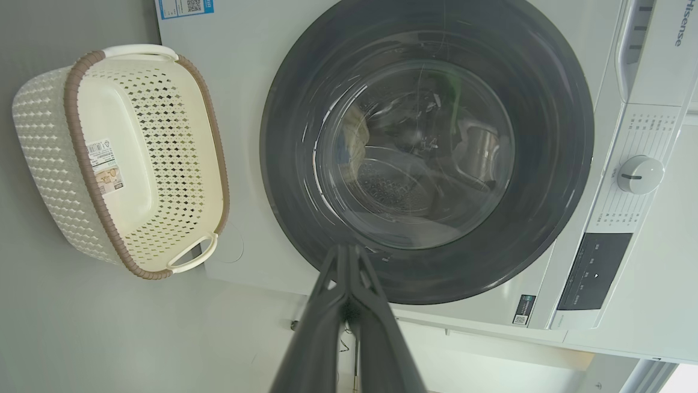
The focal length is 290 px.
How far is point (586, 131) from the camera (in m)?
0.391
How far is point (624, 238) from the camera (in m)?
0.455
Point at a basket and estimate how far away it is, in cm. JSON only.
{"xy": [117, 124], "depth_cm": 44.3}
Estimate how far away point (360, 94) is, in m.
0.459
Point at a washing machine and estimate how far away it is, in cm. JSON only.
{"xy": [450, 128], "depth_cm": 45.9}
